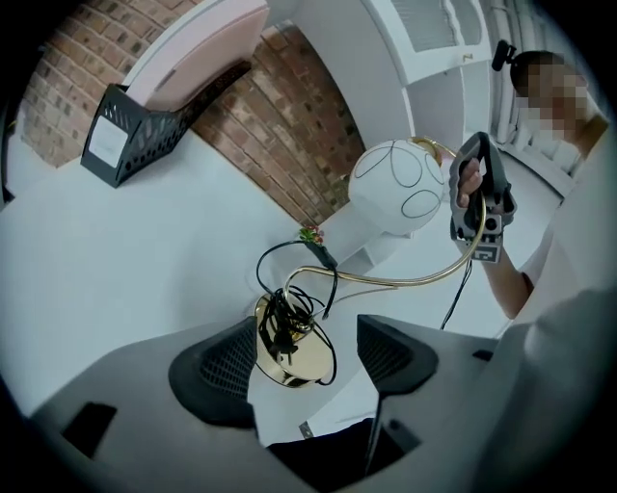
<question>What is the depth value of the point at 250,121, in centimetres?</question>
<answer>37.3</answer>
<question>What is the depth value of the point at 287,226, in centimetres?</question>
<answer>61.0</answer>
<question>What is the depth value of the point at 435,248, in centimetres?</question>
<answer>68.5</answer>
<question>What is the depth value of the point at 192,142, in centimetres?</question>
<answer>28.6</answer>
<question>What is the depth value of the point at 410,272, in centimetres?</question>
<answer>71.3</answer>
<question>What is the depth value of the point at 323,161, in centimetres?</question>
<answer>57.0</answer>
